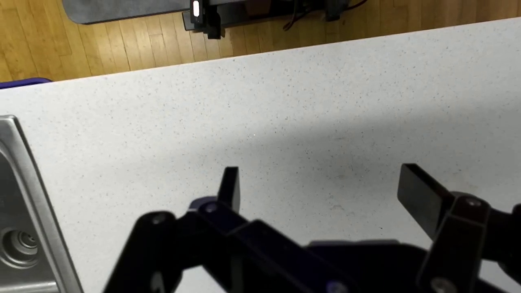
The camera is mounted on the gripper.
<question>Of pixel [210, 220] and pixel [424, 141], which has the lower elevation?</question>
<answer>pixel [424, 141]</answer>
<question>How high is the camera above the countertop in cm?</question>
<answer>50.0 centimetres</answer>
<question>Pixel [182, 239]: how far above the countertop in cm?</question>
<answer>40.7 centimetres</answer>
